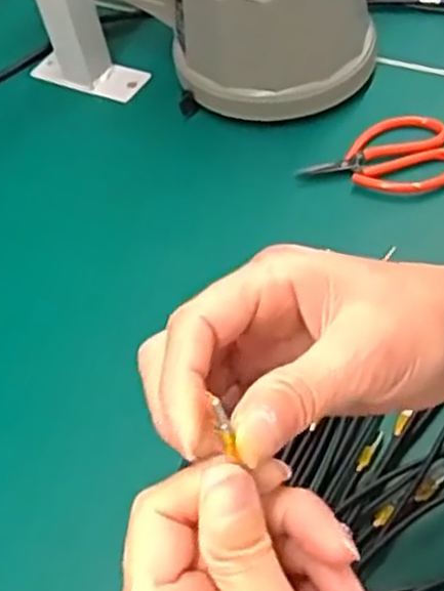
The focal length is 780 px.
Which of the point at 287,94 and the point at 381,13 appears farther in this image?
the point at 381,13

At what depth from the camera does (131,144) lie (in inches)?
24.38

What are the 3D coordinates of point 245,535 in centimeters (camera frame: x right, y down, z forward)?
(0.8, 6.7, 23.0)

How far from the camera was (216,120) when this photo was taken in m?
0.604

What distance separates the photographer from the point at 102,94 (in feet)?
2.136

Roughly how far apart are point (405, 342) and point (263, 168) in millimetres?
366

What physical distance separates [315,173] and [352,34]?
120 millimetres

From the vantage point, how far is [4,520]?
0.523 m

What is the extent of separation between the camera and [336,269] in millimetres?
262

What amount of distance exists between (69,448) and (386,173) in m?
0.283

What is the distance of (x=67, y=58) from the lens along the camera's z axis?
0.648 m

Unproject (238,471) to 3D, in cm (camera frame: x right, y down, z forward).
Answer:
(0.5, 4.9, 22.9)

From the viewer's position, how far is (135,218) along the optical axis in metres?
0.597

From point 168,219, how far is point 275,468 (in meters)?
0.377

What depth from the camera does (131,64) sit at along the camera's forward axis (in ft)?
2.197

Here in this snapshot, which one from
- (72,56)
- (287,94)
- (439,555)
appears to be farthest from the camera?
(72,56)

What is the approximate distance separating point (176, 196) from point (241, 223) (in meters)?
0.053

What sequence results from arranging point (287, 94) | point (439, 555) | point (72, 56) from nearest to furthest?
point (439, 555), point (287, 94), point (72, 56)

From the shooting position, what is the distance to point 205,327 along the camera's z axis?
0.803ft

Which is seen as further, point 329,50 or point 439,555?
point 329,50

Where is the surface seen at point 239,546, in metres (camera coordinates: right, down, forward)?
(0.006, 0.070, 0.230)

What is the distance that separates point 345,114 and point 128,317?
224mm
